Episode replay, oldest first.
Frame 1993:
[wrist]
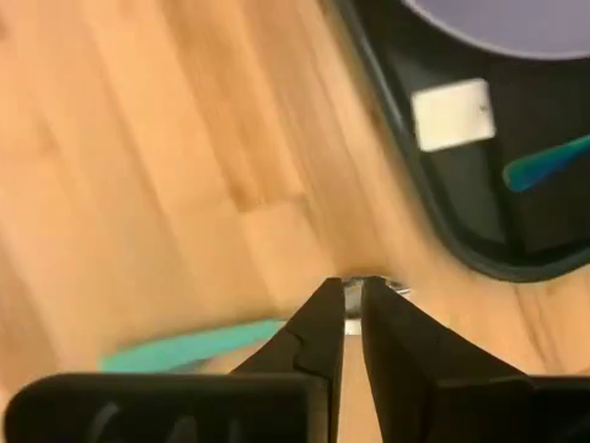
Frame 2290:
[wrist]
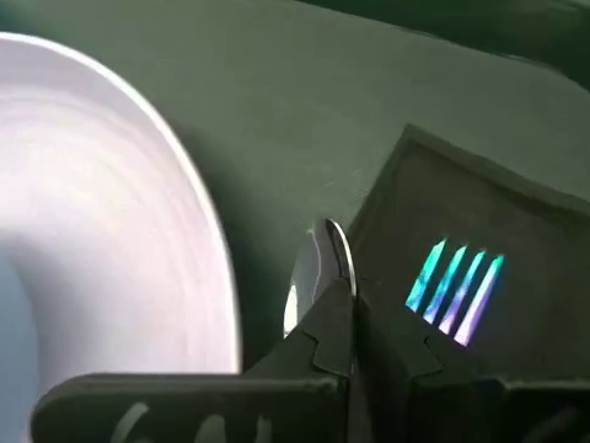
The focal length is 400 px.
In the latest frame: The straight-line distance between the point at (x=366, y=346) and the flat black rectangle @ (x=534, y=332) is 8.0 cm.
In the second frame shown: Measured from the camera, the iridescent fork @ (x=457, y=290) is 14.0 cm away.
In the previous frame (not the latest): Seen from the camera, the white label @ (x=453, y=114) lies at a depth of 23.6 cm.
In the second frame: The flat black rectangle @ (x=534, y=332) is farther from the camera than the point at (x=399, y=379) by 6.5 cm.
